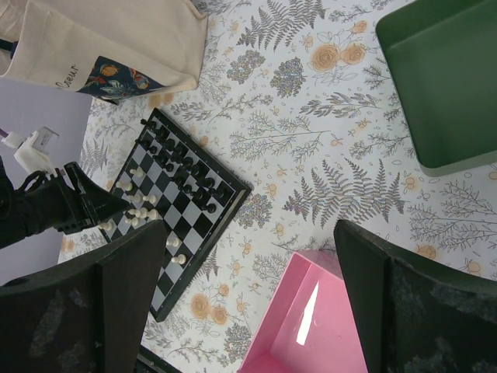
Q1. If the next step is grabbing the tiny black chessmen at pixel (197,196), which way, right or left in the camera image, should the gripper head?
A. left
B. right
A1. A

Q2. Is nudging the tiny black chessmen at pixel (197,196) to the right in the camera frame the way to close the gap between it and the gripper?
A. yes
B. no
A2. A

